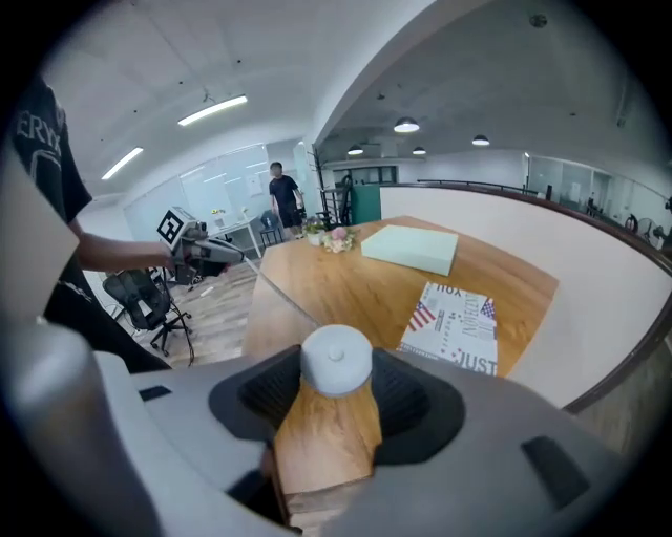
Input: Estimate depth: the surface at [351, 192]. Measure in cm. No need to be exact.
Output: 192 centimeters
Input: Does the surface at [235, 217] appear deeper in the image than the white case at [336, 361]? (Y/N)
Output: Y
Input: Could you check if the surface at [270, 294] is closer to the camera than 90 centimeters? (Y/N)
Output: Y
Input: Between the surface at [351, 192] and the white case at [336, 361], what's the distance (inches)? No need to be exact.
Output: 83 inches
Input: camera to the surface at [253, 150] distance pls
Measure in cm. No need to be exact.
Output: 276 centimeters
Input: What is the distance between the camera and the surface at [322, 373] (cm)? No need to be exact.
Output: 9 centimeters
